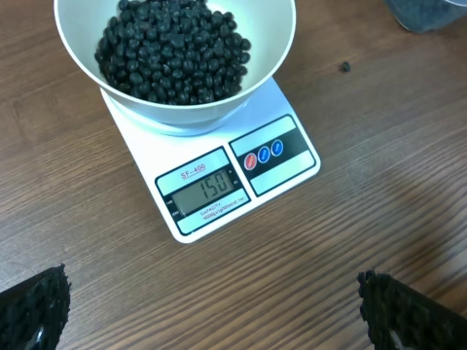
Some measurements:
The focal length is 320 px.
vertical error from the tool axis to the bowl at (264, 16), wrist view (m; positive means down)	-0.077
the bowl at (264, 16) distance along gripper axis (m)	0.227
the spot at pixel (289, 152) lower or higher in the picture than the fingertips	higher
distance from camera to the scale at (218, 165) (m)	0.278
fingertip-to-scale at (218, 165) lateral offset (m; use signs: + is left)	0.004
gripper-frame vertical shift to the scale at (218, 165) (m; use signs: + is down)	0.042
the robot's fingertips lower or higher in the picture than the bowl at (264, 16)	lower
